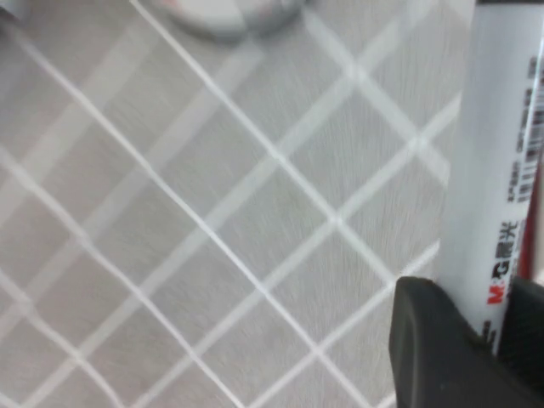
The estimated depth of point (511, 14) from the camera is 9 cm.
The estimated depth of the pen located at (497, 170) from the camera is 9 cm.
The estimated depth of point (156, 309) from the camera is 26 cm.
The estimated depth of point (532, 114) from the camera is 9 cm.
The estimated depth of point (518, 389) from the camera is 7 cm.
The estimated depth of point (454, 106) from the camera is 22 cm.
